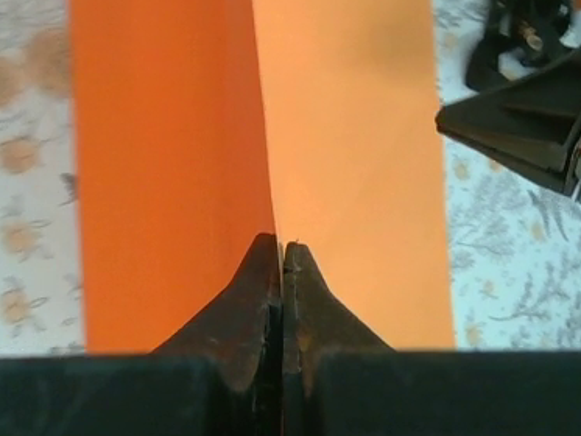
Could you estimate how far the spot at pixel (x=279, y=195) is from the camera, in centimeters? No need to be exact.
about 40 cm
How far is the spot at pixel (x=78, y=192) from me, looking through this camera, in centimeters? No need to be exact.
about 33 cm
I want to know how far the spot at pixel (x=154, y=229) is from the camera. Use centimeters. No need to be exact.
about 35 cm
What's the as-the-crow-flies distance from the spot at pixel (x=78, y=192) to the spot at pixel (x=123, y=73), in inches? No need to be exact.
about 3 in
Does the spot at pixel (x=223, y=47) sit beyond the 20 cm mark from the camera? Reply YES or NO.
YES
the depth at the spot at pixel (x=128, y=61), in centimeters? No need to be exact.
about 34 cm
